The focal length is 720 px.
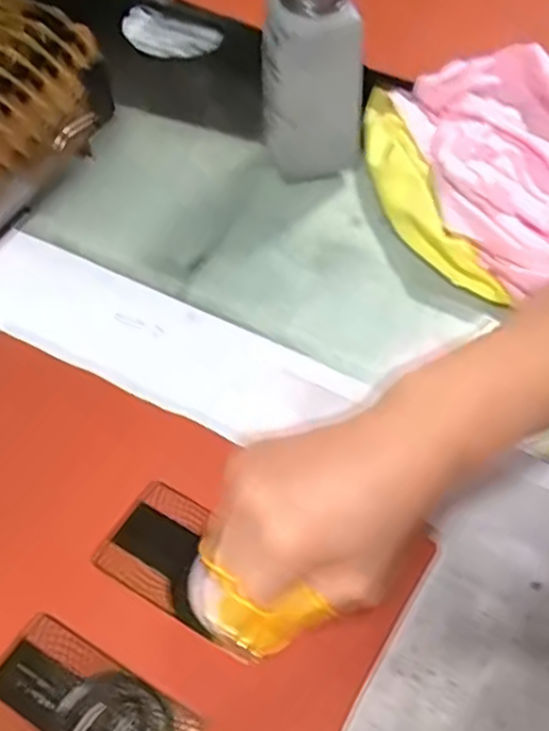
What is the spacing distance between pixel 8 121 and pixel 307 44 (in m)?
0.178

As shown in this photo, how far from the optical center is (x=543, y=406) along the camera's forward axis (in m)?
0.280

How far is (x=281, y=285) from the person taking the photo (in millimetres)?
436

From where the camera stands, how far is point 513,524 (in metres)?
0.333

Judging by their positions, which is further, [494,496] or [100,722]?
[494,496]

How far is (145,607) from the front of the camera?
30.4cm

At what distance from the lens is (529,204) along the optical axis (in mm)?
435

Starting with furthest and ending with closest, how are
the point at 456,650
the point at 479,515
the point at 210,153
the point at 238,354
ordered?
the point at 210,153 > the point at 238,354 > the point at 479,515 > the point at 456,650

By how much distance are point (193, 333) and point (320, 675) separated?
19.7 centimetres

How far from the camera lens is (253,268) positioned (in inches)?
17.58

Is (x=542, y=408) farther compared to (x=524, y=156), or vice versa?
(x=524, y=156)

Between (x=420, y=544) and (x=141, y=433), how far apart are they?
14.5 cm

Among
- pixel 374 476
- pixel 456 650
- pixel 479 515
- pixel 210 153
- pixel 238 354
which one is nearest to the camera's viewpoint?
pixel 374 476

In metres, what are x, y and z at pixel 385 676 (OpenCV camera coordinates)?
(0.046, 0.131, 0.293)

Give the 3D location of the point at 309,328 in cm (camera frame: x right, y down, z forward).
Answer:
(2.0, -2.1, 41.4)

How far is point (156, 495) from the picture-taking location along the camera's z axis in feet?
1.105

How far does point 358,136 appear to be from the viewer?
1.593ft

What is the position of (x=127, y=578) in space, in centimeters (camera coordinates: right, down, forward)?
(-6.4, 9.4, 31.2)

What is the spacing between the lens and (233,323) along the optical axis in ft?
1.347

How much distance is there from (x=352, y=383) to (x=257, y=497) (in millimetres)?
133

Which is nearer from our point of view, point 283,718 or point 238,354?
point 283,718

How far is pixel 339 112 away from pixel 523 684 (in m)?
0.345

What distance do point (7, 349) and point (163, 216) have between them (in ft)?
0.464
